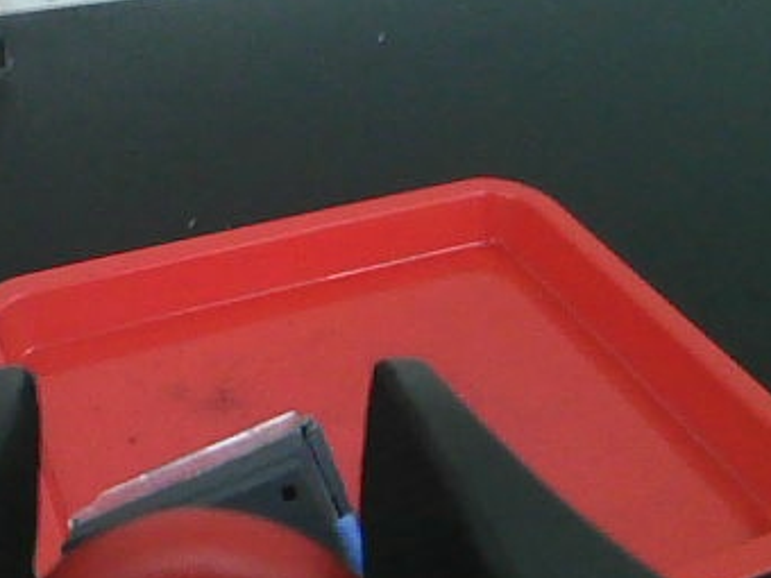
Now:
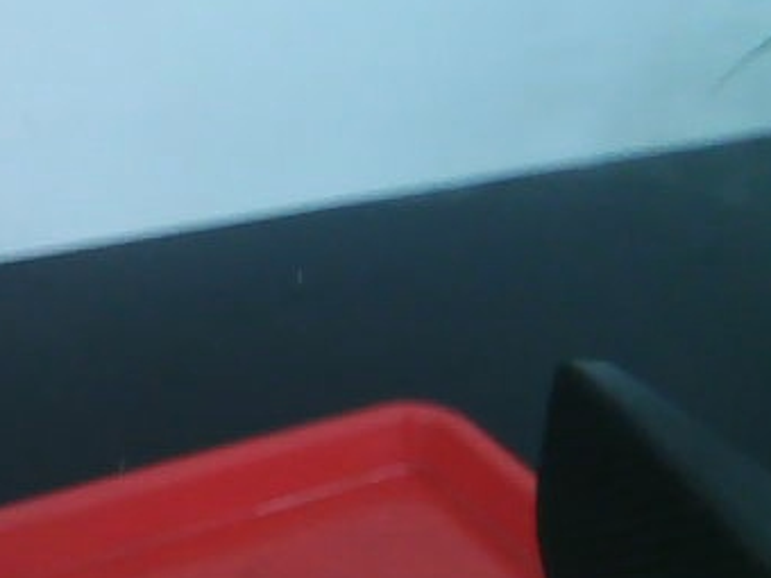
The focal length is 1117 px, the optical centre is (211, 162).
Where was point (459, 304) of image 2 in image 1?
[550, 73]
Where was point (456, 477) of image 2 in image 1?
[537, 253]
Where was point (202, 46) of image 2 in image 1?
out of view
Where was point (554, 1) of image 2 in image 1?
out of view
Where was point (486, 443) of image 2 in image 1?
[572, 221]
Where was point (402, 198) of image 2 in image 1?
out of view
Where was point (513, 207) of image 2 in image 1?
out of view
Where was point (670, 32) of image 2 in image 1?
out of view
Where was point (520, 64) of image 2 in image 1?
out of view
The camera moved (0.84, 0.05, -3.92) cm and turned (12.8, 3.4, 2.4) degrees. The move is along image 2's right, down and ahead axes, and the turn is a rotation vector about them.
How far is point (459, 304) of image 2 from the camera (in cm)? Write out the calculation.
Same point in image 1: (550, 73)
Lens distortion: small
Corrected for the turn = (550, 73) rotated by (-12.8, -3.4, -2.4) degrees = (482, 311)
Shift in x = 482 - 459 = 23 px
Pixels from centre = 482 - 211 = 271 px
Depth = (focal length × move right - pixels from centre × move ahead) / shift = (1117 × 0.84 - 271 × (-3.92)) / 23 = (938.28 - (-1062.32)) / 23 = 2000.6 / 23 = 87.0 cm
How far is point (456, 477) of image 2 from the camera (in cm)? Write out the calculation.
Same point in image 1: (537, 253)
Lens distortion: small
Corrected for the turn = (537, 253) rotated by (-12.8, -3.4, -2.4) degrees = (487, 497)
Shift in x = 487 - 456 = 31 px
Pixels from centre = 487 - 211 = 276 px
Depth = (focal length × move right - pixels from centre × move ahead) / shift = (1117 × 0.84 - 276 × (-3.92)) / 31 = (938.28 - (-1081.92)) / 31 = 2020.2 / 31 = 65.2 cm
